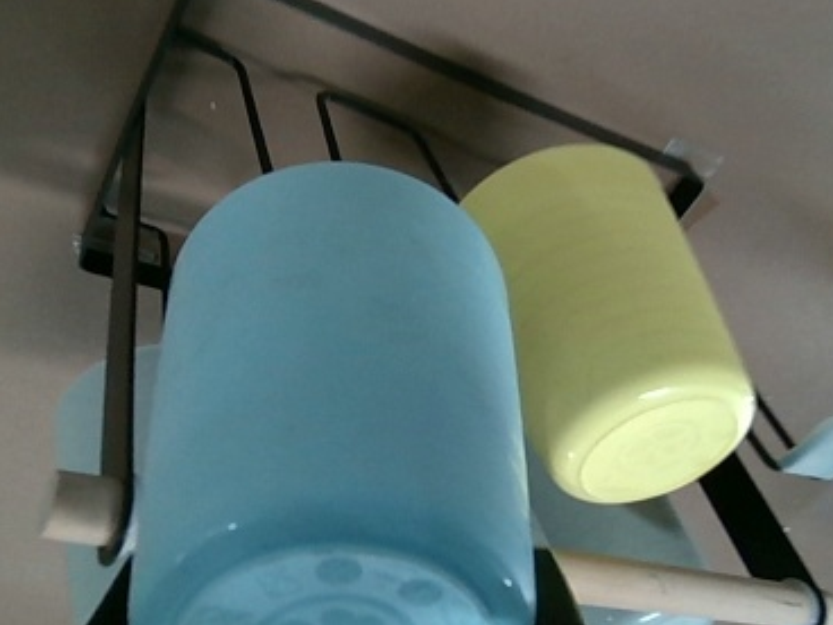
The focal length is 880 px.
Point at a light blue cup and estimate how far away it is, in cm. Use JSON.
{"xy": [336, 576], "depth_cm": 11.5}
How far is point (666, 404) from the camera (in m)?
0.235
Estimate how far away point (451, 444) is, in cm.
12.8
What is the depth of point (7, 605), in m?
0.484
